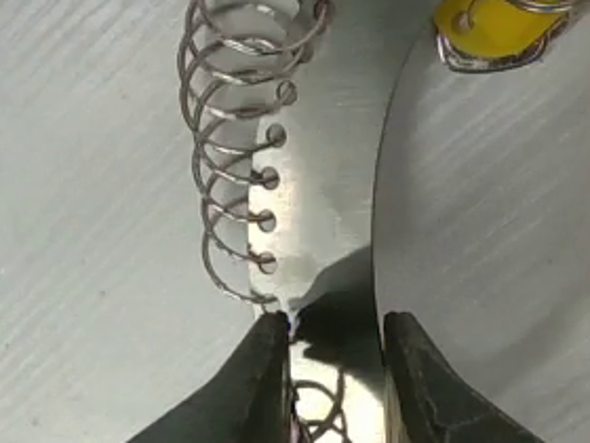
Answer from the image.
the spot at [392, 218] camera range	162mm
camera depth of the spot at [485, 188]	157mm
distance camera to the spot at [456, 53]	144mm
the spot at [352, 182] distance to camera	144mm
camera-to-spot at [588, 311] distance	161mm
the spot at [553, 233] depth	157mm
